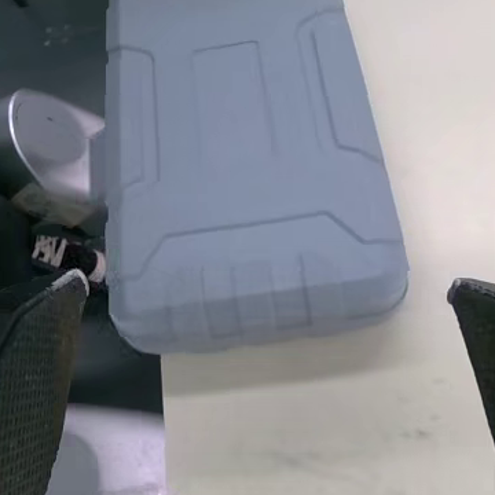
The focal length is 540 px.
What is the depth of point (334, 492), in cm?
20.6
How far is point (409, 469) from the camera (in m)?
0.204
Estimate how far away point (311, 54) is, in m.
0.230
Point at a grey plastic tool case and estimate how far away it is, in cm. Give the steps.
Pixel: (255, 228)
Edge pixels: (106, 176), (375, 126)
Span in pixels = √((375 − 106)² + (176 − 126)²) = 274 px
Physical span ≈ 11.2 cm
Distance from the camera = focal length × physical span / span in pixels = 540 × 11.2 / 274 = 22.1 cm
